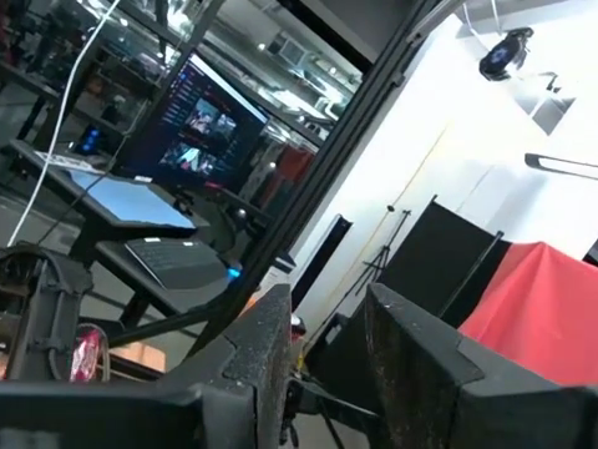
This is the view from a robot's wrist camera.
Say the depth of the spot at 30,59. Report lengths in feet. 9.6 ft
Please determine how far apart the spot at 378,151 and the spot at 261,92 are. Report lengths in feet. 3.8 ft
Camera distance of the spot at 366,353? Report lengths in feet. 10.0 ft
Please determine whether the spot at 526,26 is closer to the camera than the spot at 318,21. Answer yes or no. yes
What is the distance between the camera and the spot at 378,151? Report lengths in feet. 11.4 ft
